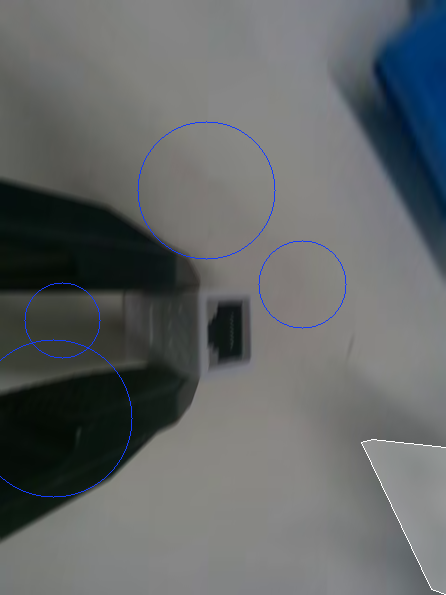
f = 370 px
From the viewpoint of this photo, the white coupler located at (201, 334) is 8.2 cm away.
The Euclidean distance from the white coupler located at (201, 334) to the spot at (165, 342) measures 1.3 cm.
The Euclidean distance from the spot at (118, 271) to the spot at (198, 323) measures 2.4 cm.
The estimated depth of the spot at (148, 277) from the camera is 7.1 cm.
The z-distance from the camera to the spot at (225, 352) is 8.5 cm.
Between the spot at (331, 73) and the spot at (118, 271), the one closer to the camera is the spot at (118, 271).
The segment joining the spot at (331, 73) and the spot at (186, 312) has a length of 11.8 cm.
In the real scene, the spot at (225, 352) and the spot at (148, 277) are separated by 2.7 cm, point to point.
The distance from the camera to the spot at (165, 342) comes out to 9.0 cm.
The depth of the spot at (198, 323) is 8.2 cm.
